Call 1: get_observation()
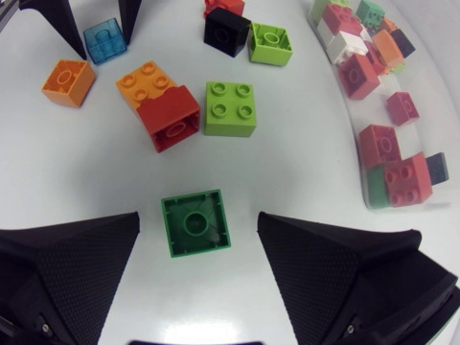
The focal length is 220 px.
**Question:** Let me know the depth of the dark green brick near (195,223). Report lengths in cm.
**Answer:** 11.5 cm.

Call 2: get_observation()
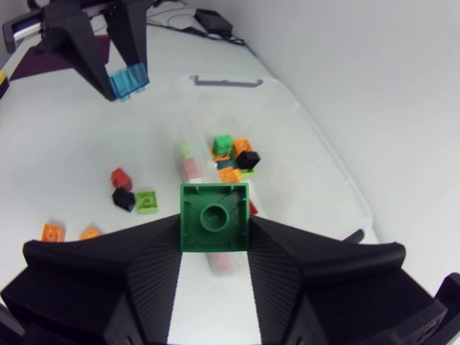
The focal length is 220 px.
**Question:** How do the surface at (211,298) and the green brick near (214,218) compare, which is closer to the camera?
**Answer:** The green brick near (214,218).

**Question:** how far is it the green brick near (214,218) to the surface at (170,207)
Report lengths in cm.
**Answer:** 27.3 cm.

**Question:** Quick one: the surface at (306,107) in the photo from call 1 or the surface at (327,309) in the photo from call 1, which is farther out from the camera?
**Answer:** The surface at (306,107) in the photo from call 1.

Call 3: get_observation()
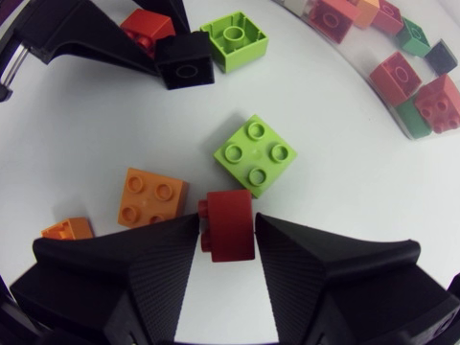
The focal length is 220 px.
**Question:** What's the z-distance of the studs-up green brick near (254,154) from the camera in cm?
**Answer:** 10.8 cm.

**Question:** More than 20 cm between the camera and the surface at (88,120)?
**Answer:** No.

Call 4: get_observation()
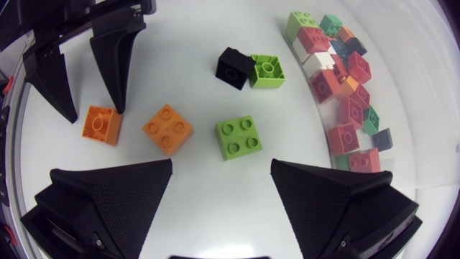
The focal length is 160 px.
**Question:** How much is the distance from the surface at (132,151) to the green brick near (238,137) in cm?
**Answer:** 9.8 cm.

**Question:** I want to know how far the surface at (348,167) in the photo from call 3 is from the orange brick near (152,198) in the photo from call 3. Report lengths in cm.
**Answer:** 11.9 cm.

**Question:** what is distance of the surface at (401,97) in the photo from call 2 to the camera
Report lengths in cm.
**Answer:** 36.7 cm.

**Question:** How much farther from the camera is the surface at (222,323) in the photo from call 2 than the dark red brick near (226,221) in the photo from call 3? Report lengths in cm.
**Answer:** 17.7 cm.

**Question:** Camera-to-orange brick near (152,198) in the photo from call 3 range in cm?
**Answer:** 10.5 cm.

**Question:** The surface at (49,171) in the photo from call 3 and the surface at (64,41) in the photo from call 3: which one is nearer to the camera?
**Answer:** The surface at (64,41) in the photo from call 3.

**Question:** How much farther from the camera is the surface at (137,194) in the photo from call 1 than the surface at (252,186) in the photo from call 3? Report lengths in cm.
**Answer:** 2.2 cm.

